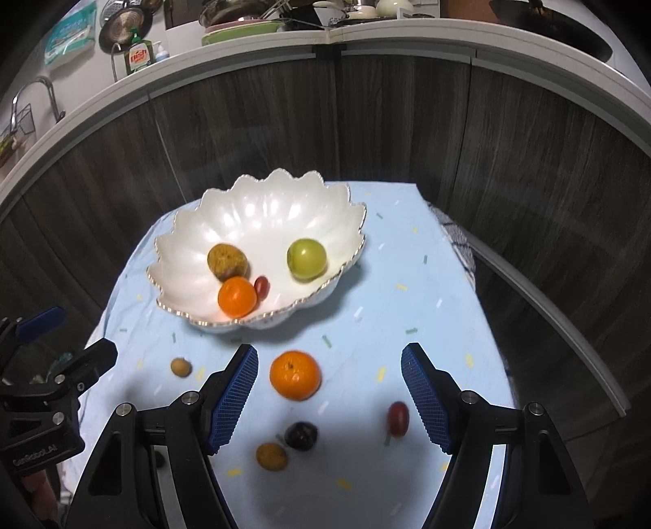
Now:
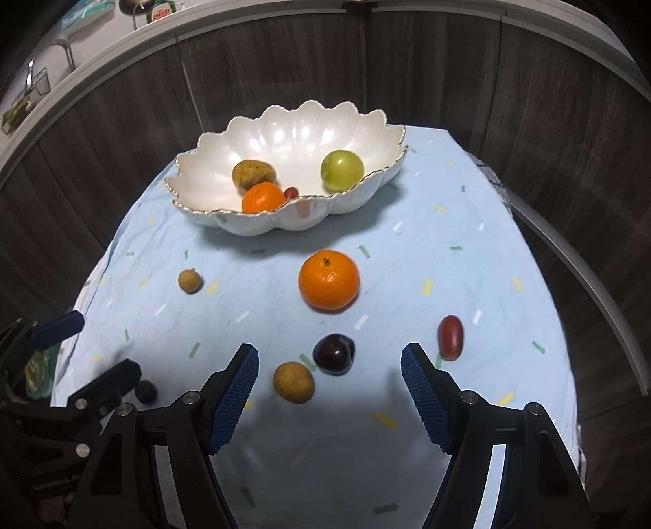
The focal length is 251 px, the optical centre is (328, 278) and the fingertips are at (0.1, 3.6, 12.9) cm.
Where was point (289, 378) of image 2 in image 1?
[267, 457]
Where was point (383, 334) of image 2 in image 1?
[342, 418]
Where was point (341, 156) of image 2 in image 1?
[305, 245]
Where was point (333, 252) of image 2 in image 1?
[296, 353]
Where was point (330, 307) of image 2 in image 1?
[296, 398]
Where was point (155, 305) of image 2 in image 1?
[152, 385]
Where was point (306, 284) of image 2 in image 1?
[276, 382]
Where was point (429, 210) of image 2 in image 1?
[389, 290]
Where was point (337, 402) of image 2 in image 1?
[306, 470]
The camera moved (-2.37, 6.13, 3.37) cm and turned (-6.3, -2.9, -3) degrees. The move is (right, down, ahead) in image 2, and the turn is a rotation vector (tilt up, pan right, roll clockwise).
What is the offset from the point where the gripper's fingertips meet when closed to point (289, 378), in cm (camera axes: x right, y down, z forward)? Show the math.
Match in image 1: (267, 457)
Lens distortion: too large to triangulate
Estimated depth ≈ 14.3 cm
Right of the camera ≈ -2.4 cm
Down from the camera ≈ 6.1 cm
Offset = (right, down, depth) - fingertips = (-2.4, 6.1, 14.3) - (0.1, 3.6, 12.9) = (-2.5, 2.5, 1.4) cm
Is that point where the fingertips would close? no
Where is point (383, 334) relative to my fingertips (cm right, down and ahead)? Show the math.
Match in image 1: (342, 418)
Lens distortion: too large to triangulate
Estimated depth ≈ 17.7 cm
Right of the camera ≈ 4.1 cm
Down from the camera ≈ 4.1 cm
Offset = (right, down, depth) - fingertips = (4.1, 4.1, 17.7) - (0.1, 3.6, 12.9) = (4.0, 0.5, 4.8) cm
Is that point where the fingertips would close? no
